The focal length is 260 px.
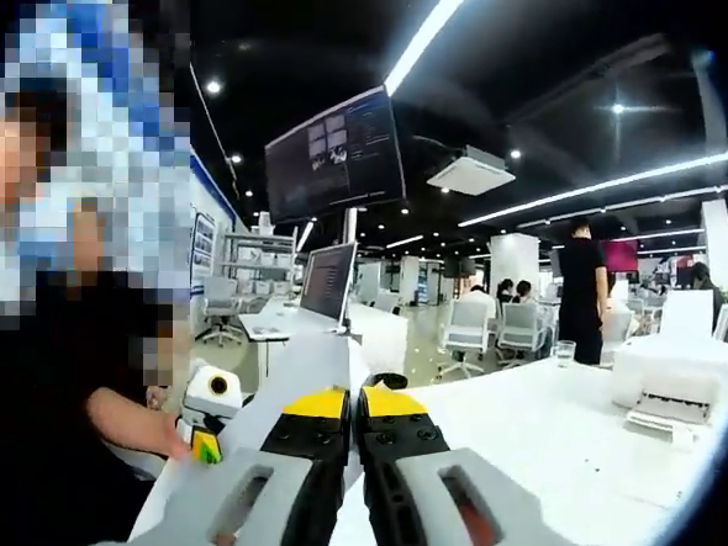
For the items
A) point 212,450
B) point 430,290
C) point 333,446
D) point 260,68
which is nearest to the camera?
point 333,446

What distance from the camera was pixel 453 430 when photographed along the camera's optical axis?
1.330 feet

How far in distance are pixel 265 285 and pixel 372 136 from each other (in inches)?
173.56

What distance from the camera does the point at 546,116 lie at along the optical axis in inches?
76.16

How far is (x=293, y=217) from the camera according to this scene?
3.027 feet

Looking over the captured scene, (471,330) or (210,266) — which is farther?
(210,266)

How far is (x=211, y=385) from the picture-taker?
26.3 cm

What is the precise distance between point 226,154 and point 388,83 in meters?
2.814

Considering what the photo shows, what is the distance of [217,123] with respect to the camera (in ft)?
8.214

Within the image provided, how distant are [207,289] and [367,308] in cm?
258.1

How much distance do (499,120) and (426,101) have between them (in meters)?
0.880

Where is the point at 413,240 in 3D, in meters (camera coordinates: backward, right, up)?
(-5.149, 1.009, 0.645)

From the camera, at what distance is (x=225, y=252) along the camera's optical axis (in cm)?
452.5

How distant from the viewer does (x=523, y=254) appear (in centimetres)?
505.0

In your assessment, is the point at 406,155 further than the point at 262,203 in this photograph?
No

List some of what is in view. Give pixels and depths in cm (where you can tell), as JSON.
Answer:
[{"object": "white printer-like box", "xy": [674, 378]}, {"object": "person", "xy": [45, 403]}, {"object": "hanging monitor", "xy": [335, 157], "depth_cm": 75.2}, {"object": "open laptop", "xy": [326, 280], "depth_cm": 82.0}]

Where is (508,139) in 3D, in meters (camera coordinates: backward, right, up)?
(-2.542, 1.814, 1.639)

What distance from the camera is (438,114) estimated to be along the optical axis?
236.6 centimetres
